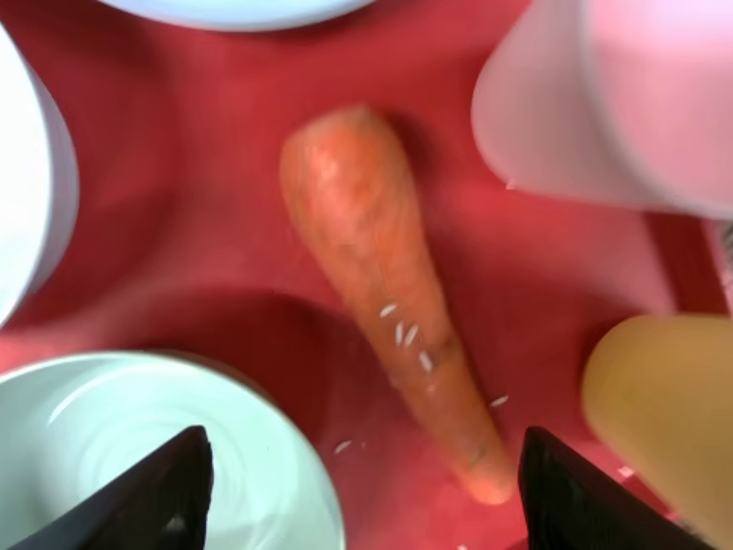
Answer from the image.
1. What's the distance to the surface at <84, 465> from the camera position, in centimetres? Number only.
16.4
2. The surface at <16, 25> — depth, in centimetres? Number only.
15.1
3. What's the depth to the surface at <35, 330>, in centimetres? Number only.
16.2
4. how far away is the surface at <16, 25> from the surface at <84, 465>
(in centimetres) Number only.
14.1
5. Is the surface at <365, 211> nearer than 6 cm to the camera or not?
no
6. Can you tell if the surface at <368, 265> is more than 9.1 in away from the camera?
no
